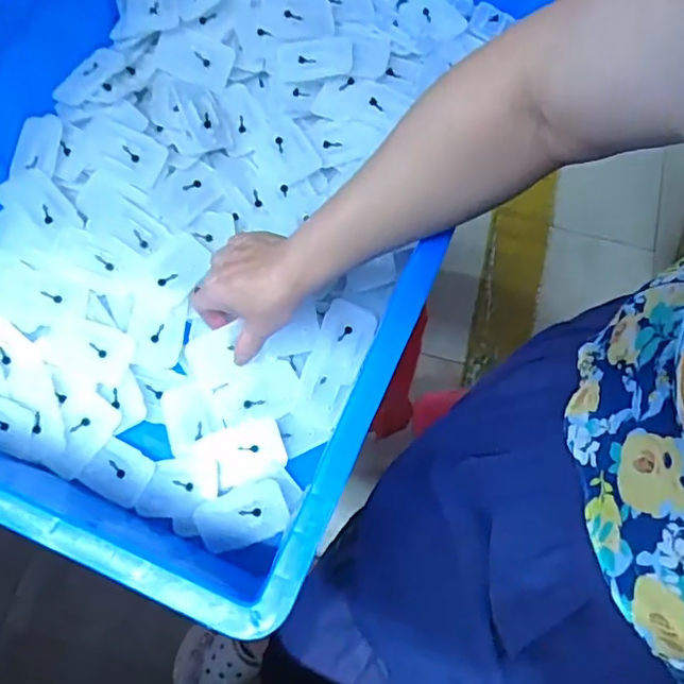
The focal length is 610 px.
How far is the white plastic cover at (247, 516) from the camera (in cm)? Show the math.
Edge pixels: (198, 535), (285, 500)
True size ≈ 7.4 cm
Size in pixels = sqrt((285 - 198)^2 + (535 - 500)^2) = 94 px
Distance from the camera = focal length * true size / size in pixels = 610 * 7.4 / 94 = 48.0 cm
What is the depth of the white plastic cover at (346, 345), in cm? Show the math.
Edge pixels: (354, 304), (321, 378)
True size ≈ 7.0 cm
Size in pixels = sqrt((354 - 321)^2 + (378 - 304)^2) = 81 px
Distance from the camera = focal length * true size / size in pixels = 610 * 7.0 / 81 = 52.7 cm
